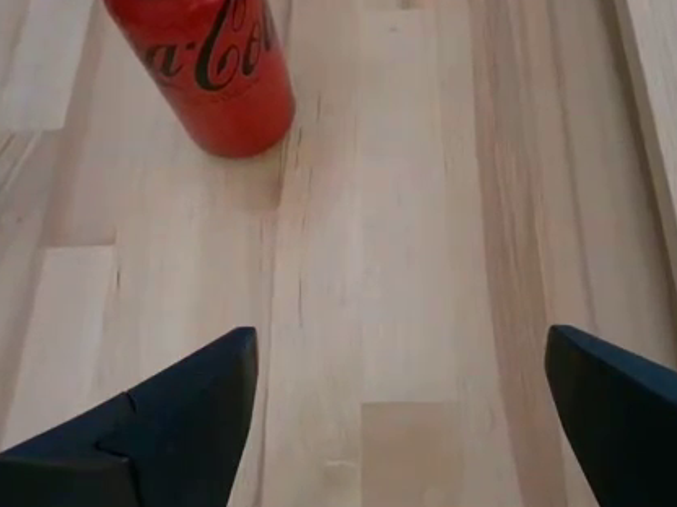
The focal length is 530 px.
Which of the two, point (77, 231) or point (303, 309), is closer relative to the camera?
point (303, 309)

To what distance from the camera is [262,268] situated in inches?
11.21

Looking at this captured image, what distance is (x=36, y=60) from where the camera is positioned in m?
0.35

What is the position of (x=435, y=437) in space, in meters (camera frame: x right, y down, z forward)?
(0.046, 0.087, 0.246)

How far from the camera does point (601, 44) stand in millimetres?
311

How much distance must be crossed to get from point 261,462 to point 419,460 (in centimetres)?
7.4

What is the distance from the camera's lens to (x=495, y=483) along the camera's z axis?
0.777 ft

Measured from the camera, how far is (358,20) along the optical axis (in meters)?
0.34

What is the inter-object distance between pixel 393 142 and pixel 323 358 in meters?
0.13

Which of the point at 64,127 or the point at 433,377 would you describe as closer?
the point at 433,377

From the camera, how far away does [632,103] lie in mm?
295

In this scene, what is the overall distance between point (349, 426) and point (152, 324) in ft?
0.38

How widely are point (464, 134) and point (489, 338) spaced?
0.12 meters

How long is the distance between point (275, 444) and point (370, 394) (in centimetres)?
5.1

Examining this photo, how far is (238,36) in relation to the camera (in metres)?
0.23

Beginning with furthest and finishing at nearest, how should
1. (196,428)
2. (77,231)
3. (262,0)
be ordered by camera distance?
(77,231) > (262,0) > (196,428)

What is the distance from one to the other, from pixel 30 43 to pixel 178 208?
0.17m

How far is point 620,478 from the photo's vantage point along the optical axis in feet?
0.26

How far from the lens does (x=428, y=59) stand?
0.32 meters

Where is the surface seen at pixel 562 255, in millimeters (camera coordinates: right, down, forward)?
(116, 1, 269)

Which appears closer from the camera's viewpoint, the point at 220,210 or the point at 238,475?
the point at 238,475

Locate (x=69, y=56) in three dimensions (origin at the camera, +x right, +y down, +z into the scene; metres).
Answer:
(-0.176, -0.129, 0.351)

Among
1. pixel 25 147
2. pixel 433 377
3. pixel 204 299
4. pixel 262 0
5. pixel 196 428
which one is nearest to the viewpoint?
pixel 196 428
